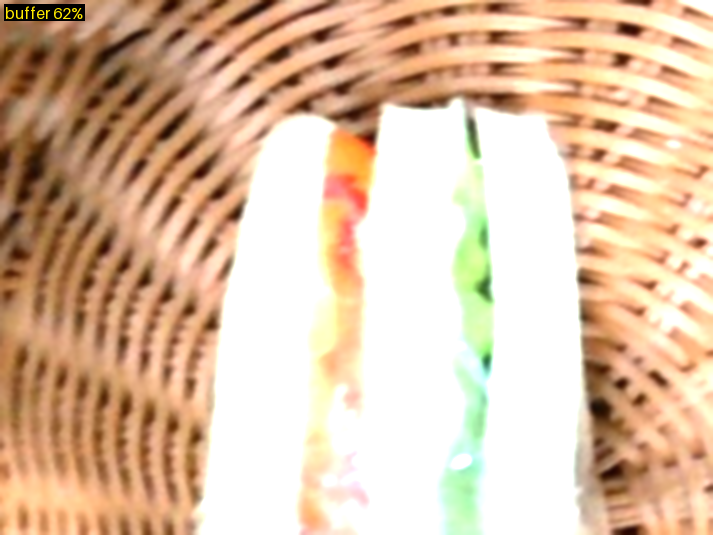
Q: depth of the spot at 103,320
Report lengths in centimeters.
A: 20.4
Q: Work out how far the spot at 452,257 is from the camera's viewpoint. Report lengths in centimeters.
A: 14.8
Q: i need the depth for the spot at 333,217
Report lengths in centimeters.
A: 15.4
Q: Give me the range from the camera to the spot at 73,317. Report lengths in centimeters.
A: 20.5
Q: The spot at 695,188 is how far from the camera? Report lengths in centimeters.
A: 17.3
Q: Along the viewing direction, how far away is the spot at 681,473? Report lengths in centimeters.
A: 18.1
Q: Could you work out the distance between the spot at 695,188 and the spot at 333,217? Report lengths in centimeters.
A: 6.3
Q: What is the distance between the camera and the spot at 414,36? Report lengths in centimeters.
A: 17.9
